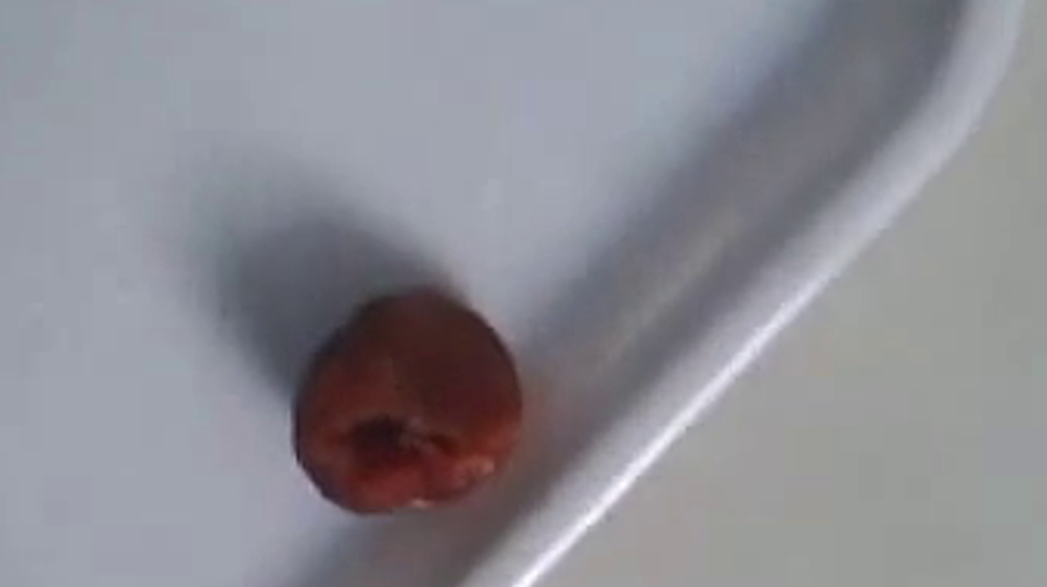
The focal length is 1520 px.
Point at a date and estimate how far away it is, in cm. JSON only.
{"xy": [412, 400], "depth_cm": 16.6}
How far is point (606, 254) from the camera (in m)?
0.18
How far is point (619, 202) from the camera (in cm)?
17.8
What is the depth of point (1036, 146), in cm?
17.4
